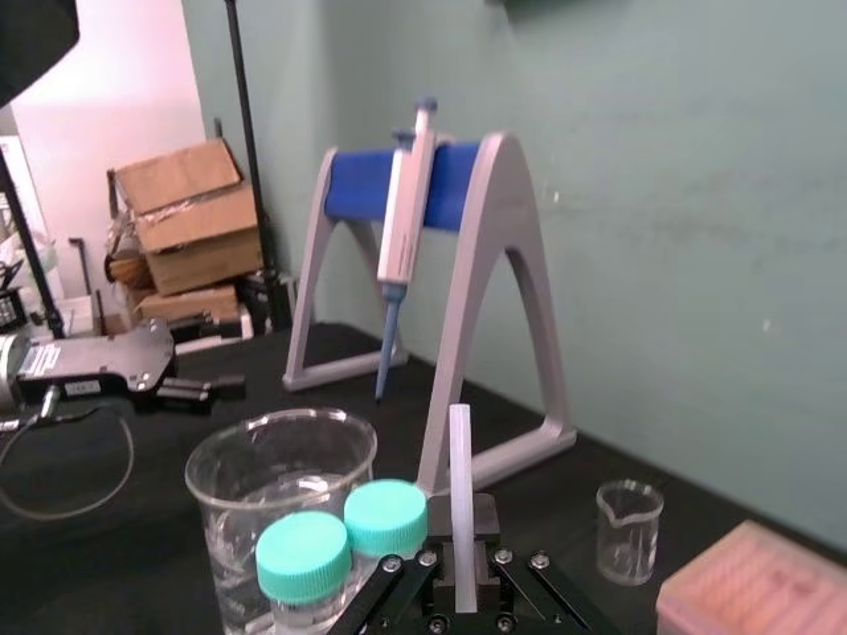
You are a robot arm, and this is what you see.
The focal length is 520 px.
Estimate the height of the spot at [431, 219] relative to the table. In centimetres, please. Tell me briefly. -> Its height is 20.9 cm.
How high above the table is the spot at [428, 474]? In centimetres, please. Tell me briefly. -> Its height is 2.5 cm.
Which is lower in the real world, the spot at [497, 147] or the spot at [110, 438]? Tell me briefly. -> The spot at [110, 438] is lower.
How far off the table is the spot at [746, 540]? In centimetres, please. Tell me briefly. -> It's 5.4 cm up.
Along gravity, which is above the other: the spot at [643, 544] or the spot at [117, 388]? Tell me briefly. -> It's the spot at [117, 388].
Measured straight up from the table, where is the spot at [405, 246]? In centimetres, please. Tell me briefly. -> It's 19.1 cm up.
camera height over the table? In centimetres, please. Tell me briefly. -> The camera is at 25.7 cm.
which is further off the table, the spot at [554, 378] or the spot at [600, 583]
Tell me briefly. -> The spot at [554, 378] is higher.
